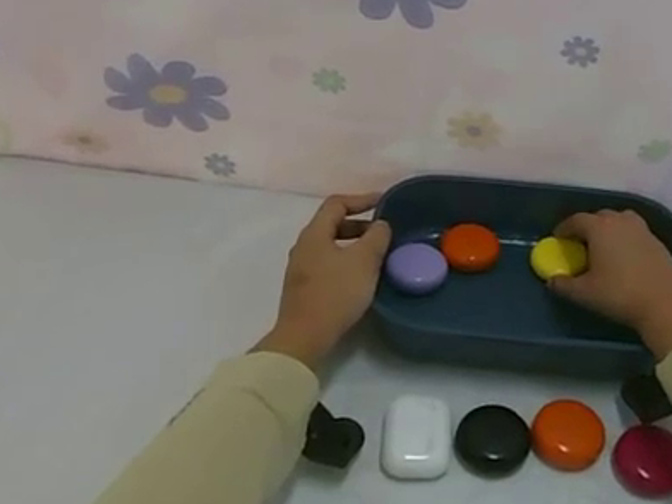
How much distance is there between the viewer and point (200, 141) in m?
0.72

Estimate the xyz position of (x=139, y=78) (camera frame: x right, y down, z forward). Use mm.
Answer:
(-150, -149, 651)

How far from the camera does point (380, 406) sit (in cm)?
58.0

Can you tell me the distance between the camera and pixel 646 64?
0.55m

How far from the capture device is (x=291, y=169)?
726mm

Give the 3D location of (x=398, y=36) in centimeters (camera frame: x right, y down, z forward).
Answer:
(4.2, -16.9, 56.8)

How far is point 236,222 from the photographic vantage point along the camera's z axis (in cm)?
70.8

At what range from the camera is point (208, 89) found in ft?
2.16

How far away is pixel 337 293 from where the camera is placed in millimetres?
576

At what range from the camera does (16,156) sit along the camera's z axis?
80.1 cm

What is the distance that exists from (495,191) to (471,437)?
0.715 feet

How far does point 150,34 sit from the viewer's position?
620mm

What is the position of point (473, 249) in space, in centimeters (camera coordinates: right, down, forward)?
(11.2, -0.1, 67.6)

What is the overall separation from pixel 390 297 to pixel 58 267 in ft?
0.84

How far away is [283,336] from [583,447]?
0.705 ft

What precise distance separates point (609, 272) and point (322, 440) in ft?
0.77
